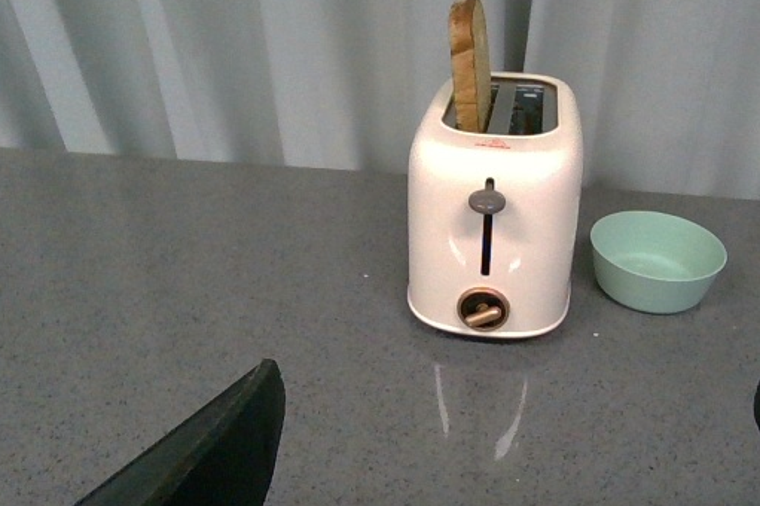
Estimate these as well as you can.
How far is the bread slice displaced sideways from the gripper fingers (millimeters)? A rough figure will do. 4 millimeters left.
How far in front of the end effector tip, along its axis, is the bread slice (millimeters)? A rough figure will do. 396 millimeters.
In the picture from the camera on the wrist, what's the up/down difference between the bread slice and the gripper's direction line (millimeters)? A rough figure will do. 5 millimeters up.
